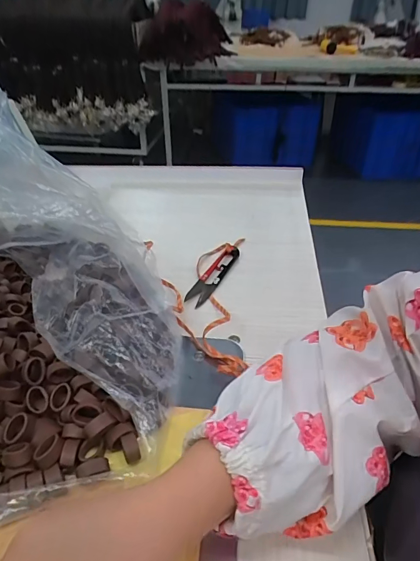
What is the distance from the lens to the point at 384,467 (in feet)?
0.742

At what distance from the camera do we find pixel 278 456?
20.3 cm

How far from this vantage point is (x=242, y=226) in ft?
1.756

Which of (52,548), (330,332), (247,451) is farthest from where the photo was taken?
(330,332)

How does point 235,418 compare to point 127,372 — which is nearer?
point 235,418

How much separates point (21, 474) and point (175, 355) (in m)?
0.138

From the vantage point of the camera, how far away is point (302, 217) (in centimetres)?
54.3

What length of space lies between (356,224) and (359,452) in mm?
2312

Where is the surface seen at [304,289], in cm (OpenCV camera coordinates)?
(10.2, 1.0, 42.2)

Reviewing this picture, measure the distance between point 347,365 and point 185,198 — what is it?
41.7cm

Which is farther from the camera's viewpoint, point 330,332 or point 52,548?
point 330,332

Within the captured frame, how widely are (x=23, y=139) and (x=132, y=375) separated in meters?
0.232

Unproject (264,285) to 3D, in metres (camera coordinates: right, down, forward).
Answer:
(0.060, 0.006, 0.432)

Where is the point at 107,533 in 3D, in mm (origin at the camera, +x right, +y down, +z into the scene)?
(-45, 111, 172)

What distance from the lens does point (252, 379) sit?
235 mm

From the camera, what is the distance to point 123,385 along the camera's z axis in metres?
0.289

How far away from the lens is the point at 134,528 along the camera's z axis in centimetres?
17.5

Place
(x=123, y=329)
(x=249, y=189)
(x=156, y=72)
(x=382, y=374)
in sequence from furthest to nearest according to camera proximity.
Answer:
1. (x=156, y=72)
2. (x=249, y=189)
3. (x=123, y=329)
4. (x=382, y=374)

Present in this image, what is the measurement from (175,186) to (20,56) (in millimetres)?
2220

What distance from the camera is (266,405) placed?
217 millimetres

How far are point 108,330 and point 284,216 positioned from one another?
321 millimetres

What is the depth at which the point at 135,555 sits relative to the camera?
171 millimetres

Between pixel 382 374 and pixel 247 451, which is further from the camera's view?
pixel 382 374
